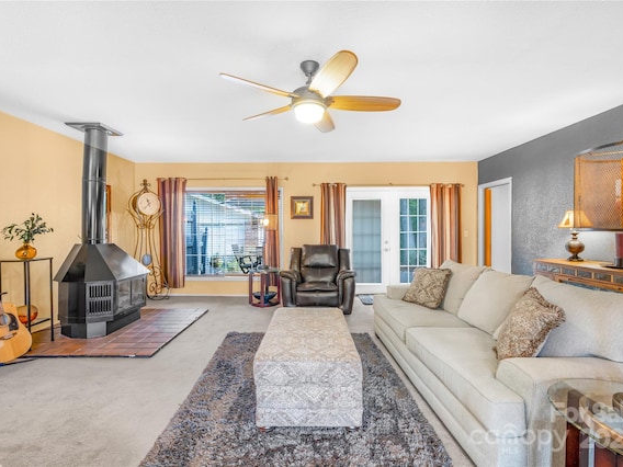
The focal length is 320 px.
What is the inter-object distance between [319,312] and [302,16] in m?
2.26

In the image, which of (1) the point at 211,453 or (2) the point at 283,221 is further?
(2) the point at 283,221

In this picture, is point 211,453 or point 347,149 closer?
point 211,453

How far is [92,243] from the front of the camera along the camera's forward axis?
3.79m

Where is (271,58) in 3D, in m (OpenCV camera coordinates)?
(-0.29, -1.25, 2.31)

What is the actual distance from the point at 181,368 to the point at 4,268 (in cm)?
226

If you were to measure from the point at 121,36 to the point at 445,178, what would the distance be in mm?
5346

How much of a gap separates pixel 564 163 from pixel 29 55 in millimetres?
5300

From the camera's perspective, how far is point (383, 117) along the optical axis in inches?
140

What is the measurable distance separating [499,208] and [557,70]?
12.3 feet

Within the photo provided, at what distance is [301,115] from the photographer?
7.73ft

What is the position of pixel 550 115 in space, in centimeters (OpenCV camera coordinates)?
(259, -128, 351)

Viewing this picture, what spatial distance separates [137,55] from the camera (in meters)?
2.27

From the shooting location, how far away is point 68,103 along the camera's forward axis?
10.2 feet

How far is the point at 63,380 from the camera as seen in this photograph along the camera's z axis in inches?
105

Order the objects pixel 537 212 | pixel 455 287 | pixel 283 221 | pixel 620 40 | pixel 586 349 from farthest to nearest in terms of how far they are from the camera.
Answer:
pixel 283 221
pixel 537 212
pixel 455 287
pixel 620 40
pixel 586 349

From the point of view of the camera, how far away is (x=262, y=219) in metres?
5.78

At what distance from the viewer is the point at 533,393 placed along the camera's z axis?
1.41m

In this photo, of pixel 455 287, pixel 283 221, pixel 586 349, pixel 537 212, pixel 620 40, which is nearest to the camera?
pixel 586 349

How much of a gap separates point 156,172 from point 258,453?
539cm

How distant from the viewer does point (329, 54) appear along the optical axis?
7.38 feet

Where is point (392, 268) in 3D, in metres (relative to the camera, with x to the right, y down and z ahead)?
(1.49, 0.64, 5.99)
